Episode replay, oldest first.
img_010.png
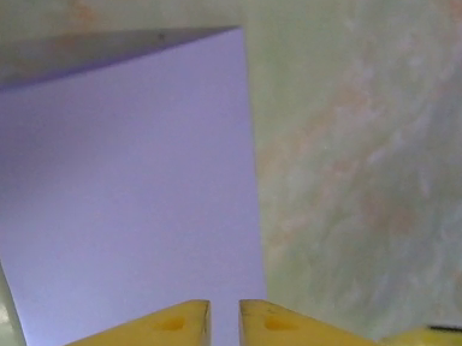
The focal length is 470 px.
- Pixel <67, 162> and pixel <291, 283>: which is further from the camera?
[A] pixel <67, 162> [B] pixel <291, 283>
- B
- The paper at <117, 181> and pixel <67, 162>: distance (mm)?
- 18 mm
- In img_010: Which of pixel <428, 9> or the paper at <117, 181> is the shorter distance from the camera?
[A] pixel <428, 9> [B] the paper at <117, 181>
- B
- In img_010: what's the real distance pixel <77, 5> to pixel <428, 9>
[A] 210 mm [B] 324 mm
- A
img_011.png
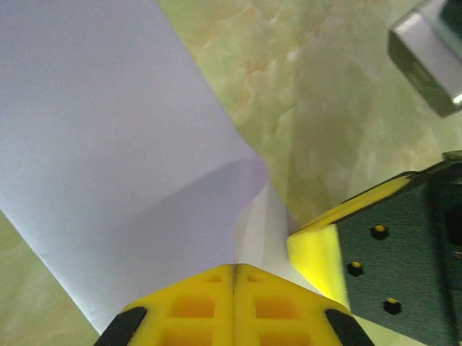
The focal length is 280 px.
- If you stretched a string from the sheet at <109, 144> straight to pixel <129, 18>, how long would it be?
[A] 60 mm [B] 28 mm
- A
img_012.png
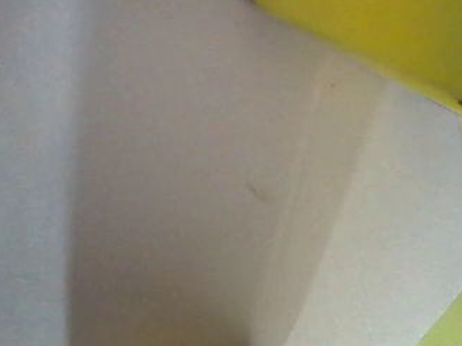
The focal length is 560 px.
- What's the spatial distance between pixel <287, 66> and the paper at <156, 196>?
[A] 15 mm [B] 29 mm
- B
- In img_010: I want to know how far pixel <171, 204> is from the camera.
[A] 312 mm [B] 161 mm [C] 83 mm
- B
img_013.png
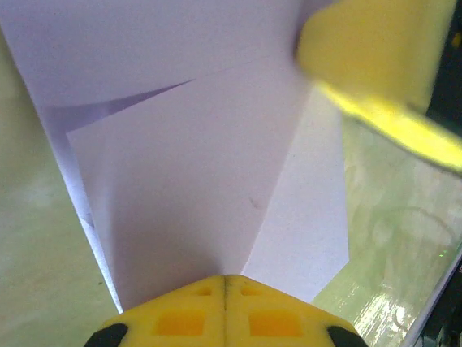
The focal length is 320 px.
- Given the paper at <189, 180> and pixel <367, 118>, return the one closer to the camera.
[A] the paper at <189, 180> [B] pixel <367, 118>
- A
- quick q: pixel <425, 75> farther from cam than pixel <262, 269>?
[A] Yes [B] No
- B
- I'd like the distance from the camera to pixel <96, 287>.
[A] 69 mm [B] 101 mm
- A
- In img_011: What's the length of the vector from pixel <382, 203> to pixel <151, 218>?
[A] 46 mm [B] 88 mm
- B
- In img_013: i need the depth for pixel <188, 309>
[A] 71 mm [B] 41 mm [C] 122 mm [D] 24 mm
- A
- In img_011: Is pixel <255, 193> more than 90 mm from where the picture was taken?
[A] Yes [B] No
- A
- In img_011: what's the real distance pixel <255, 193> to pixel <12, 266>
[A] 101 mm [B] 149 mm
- A
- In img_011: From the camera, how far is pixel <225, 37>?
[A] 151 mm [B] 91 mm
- A
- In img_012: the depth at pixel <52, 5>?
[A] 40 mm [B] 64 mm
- B
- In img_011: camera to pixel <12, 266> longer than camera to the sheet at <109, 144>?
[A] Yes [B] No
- B
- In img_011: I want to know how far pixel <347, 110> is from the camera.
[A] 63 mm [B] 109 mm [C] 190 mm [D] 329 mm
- C
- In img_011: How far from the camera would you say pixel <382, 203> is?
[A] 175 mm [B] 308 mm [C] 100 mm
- C
